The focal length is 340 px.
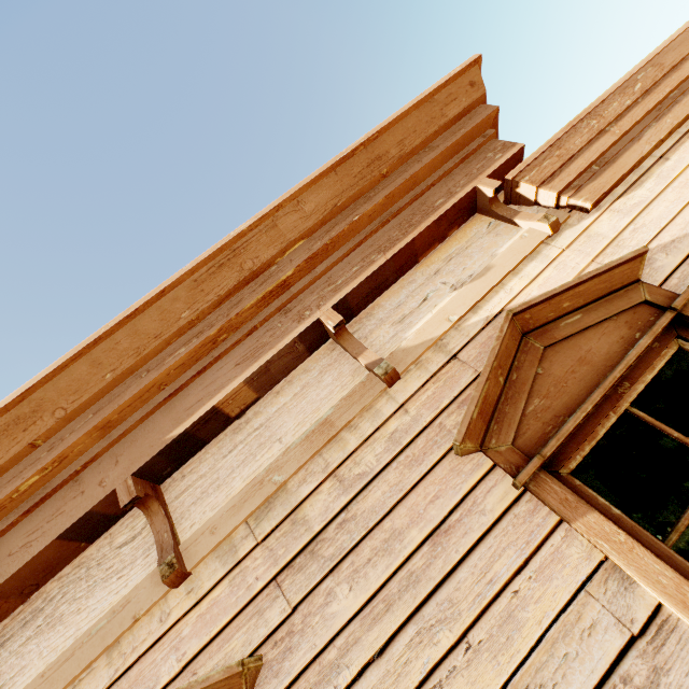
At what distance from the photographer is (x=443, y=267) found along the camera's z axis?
7.47 ft

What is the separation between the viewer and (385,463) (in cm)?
166

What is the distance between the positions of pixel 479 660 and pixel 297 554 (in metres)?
0.78

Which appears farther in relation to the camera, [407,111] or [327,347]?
[407,111]

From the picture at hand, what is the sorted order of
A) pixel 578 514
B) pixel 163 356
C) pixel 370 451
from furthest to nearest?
pixel 163 356, pixel 370 451, pixel 578 514

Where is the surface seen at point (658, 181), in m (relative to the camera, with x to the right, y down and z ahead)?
(1.95, -1.01, 2.14)

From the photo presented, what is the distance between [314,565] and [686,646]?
126cm

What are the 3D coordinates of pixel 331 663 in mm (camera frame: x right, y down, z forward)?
(-51, 1203, 1298)

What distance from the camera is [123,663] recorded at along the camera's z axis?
151 cm

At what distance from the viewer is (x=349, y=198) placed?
2.32m

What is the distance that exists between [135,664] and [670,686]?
6.47 ft

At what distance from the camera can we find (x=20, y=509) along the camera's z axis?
1.84 m

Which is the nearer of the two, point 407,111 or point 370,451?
point 370,451

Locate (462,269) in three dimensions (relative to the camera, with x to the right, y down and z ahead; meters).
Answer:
(0.76, -0.48, 2.21)

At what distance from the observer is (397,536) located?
1.47m

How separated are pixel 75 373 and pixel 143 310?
1.65 feet

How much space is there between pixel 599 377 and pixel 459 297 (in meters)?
0.80

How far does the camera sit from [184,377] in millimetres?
2045

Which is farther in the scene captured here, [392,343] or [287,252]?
[287,252]

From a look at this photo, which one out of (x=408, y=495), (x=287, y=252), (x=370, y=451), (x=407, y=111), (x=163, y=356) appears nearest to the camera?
(x=408, y=495)

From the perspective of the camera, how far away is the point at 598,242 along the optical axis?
79.4 inches

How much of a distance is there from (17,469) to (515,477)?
253 cm

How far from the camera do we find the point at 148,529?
184 cm
